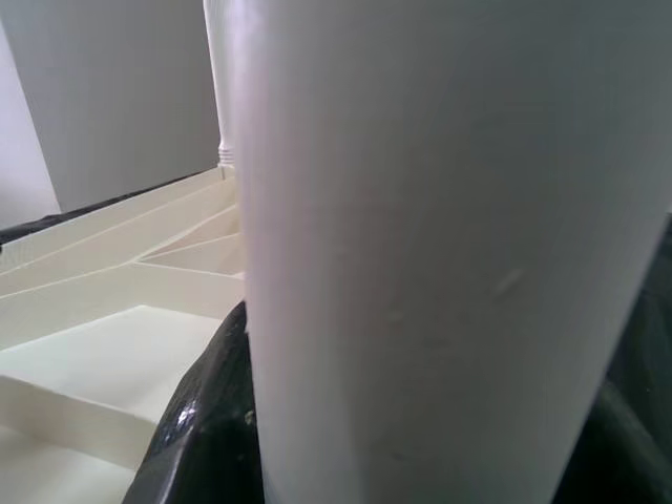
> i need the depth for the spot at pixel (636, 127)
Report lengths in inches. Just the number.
1.7
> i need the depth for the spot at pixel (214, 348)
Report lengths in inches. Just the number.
2.7
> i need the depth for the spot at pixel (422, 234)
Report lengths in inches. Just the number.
1.9
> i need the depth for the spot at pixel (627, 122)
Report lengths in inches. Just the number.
1.7
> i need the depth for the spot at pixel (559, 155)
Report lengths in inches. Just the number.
1.7
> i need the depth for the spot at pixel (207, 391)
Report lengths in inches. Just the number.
2.4
